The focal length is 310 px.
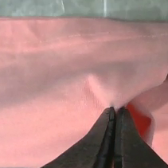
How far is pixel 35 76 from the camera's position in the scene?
23.9 cm

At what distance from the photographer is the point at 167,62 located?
0.195 m

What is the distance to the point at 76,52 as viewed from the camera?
22.5 cm

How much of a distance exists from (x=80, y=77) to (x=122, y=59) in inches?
1.26

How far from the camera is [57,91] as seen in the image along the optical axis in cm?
23.0

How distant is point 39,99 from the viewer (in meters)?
0.238

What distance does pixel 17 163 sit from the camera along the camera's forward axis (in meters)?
0.261

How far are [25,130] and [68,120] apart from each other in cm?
3.7

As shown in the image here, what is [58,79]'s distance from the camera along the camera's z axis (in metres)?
0.230

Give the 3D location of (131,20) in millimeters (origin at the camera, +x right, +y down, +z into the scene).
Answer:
(33, -44, 212)

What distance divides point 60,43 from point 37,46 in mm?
20

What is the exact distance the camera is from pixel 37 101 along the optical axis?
0.783 feet

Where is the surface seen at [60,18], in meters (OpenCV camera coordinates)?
(-0.017, -0.047, 0.229)

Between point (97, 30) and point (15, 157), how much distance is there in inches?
4.78

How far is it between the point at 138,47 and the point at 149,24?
17 mm

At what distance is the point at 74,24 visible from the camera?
0.225 metres

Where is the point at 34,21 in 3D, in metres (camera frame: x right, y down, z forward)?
(-0.036, -0.046, 0.236)
